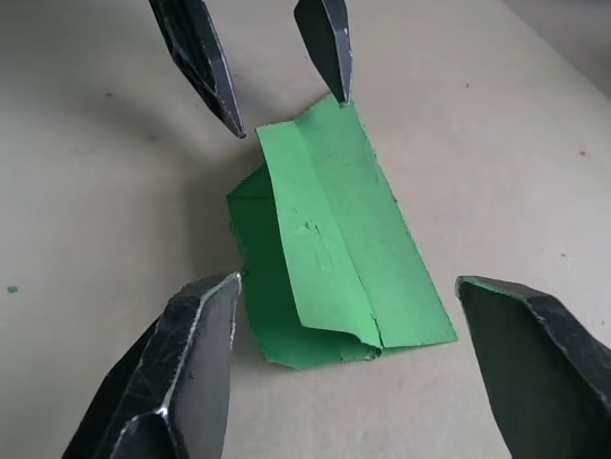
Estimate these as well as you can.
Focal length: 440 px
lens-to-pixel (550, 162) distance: 9 inches.
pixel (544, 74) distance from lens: 11 inches.
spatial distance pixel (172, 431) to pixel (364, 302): 4 inches.
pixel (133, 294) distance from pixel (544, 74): 11 inches.
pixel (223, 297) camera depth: 4 inches.
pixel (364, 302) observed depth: 6 inches.
